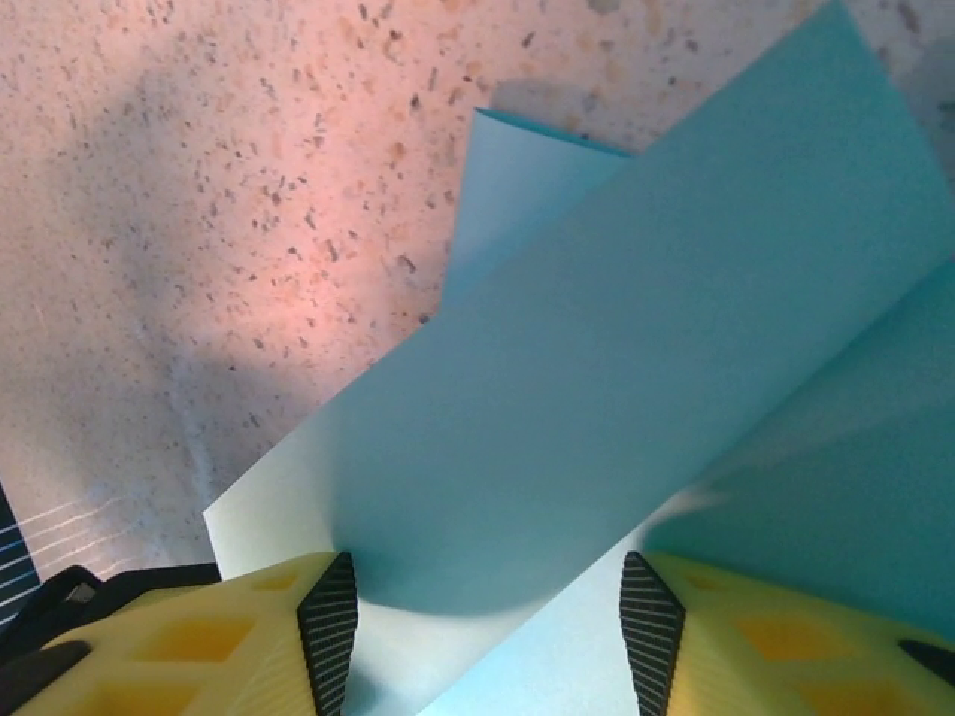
The lateral move that lines the hand up with the sheet near (627, 343) is 16 millimeters right.
Seen from the camera, the sheet near (627, 343) lies at a depth of 69 millimeters.
